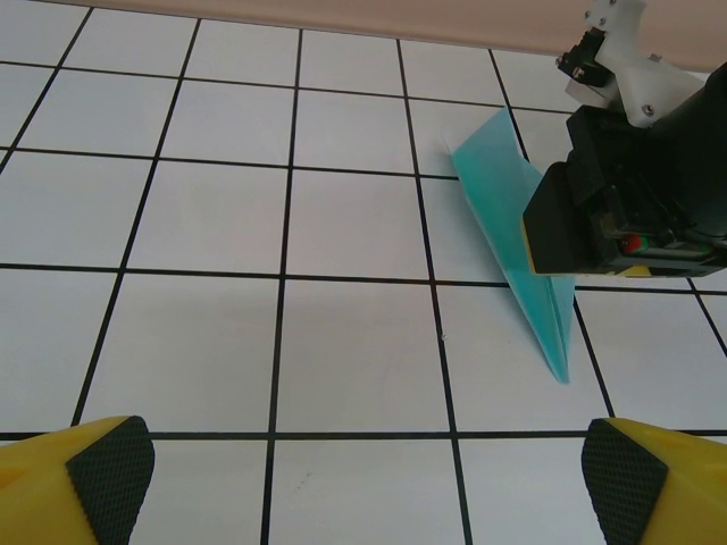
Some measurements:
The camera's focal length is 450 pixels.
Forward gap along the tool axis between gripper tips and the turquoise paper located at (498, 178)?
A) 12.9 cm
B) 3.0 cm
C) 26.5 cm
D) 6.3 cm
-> C
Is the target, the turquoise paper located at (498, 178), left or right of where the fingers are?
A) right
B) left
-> A
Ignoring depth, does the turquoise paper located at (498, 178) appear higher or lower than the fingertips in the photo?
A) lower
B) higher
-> B
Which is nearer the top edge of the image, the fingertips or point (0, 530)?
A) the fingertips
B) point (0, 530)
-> A
